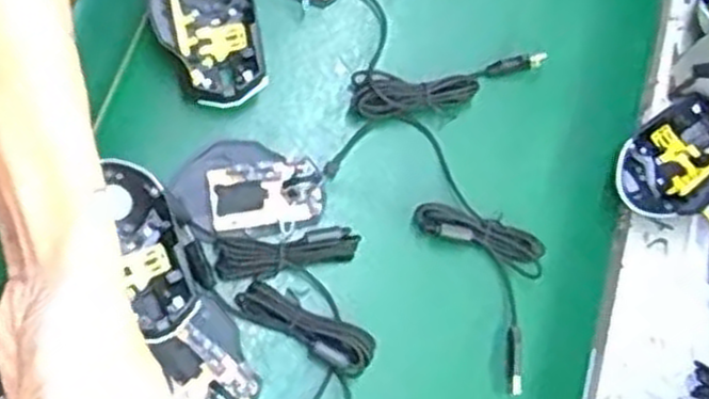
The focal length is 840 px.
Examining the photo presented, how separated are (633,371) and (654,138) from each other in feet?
0.590

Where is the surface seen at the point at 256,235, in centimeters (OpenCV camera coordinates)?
(-7.0, 2.5, 60.8)

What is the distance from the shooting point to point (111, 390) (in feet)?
1.114

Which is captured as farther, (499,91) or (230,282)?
(499,91)

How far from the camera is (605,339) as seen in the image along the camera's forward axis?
634mm

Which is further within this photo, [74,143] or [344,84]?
[344,84]

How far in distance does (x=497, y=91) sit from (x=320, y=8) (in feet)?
0.514

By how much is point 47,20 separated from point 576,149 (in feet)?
1.417

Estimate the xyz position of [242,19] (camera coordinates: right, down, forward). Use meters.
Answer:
(-0.084, -0.135, 0.628)

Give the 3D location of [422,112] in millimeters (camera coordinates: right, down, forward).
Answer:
(52, -67, 645)

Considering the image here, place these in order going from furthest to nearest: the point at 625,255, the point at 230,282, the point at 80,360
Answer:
the point at 625,255 → the point at 230,282 → the point at 80,360

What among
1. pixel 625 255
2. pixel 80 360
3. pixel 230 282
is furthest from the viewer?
pixel 625 255

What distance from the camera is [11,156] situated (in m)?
0.351

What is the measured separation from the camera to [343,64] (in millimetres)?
653

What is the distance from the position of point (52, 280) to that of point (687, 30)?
22.54 inches

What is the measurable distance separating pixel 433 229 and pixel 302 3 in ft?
0.687

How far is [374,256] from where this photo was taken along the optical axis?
632 millimetres

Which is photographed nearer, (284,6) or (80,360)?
(80,360)

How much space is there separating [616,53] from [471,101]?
0.129 metres

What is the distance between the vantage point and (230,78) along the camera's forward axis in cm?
61.8

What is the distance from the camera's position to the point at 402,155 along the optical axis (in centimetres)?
64.2

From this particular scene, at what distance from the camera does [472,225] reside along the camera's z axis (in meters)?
0.627

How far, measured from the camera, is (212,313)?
0.588 meters
